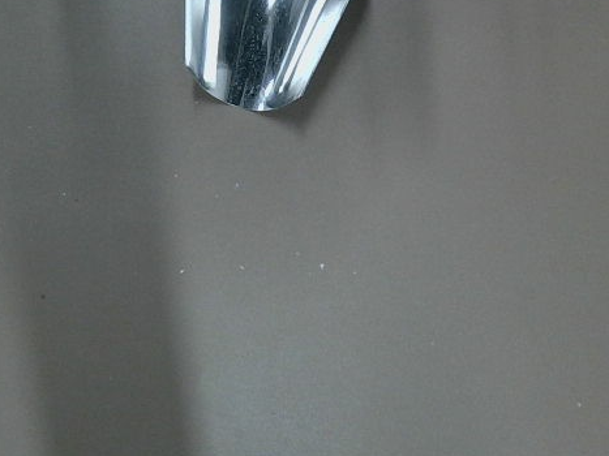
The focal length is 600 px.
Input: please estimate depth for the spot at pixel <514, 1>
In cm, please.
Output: 34.6 centimeters
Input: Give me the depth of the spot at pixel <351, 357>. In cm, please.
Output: 36.0 centimeters
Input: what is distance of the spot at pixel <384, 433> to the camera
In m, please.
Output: 0.365 meters
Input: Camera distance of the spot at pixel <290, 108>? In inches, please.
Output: 13.6 inches
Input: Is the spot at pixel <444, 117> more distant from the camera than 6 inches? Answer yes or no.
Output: yes
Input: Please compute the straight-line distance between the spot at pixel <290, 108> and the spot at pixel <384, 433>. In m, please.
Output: 0.199 meters
